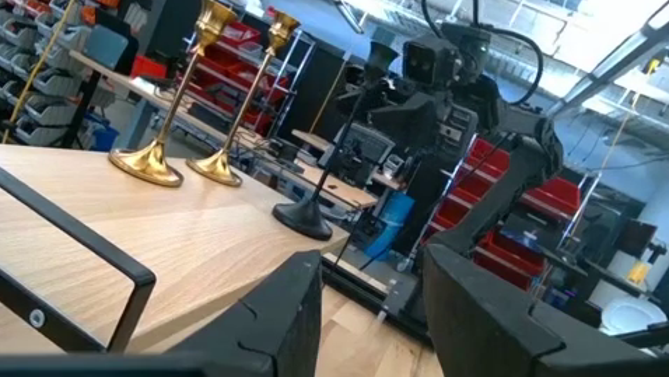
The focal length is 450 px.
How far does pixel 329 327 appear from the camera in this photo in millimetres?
637

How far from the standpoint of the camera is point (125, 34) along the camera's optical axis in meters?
2.454

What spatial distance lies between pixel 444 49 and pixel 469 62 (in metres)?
0.070

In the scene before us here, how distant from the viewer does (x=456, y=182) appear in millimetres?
4498

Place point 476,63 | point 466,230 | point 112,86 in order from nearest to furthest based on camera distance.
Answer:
point 476,63, point 466,230, point 112,86

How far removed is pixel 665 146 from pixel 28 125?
5.113 metres

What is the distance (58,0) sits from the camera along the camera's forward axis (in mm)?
2620

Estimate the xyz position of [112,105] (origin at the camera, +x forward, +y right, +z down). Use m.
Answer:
(3.351, -1.650, -0.614)

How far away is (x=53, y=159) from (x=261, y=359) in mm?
333

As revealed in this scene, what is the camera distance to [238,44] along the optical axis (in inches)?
204.69

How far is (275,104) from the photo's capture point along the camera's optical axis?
5.057 m

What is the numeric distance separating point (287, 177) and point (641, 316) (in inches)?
115.34

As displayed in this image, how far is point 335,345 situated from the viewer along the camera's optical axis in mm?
590

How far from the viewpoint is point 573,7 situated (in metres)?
3.566

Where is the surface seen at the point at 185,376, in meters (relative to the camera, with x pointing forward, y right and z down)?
(0.035, -0.012, 0.014)

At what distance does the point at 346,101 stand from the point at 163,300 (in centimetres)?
33.1

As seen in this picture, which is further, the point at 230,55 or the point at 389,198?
the point at 230,55

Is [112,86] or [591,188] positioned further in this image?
[591,188]

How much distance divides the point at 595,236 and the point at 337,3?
11.033ft

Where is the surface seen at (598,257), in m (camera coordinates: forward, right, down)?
(3.856, 2.258, 0.587)

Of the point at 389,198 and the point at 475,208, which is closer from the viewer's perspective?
the point at 475,208

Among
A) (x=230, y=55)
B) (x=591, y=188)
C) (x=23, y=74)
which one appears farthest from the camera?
(x=230, y=55)

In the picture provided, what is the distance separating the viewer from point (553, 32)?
3.919m
